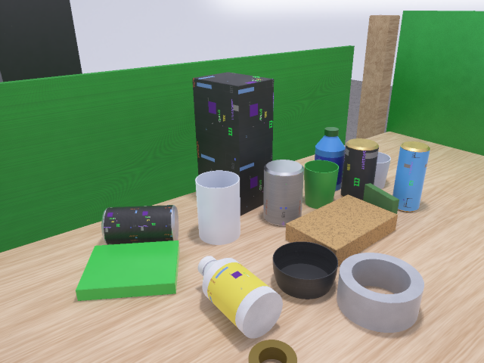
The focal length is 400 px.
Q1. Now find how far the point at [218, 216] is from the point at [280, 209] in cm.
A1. About 12.5 centimetres

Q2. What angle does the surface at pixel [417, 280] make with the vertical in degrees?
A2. About 90°

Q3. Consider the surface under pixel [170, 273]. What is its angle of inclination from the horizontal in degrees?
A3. About 0°

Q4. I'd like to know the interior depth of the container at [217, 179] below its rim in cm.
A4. About 10.3 centimetres

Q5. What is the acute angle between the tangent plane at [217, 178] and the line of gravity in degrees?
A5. About 0°

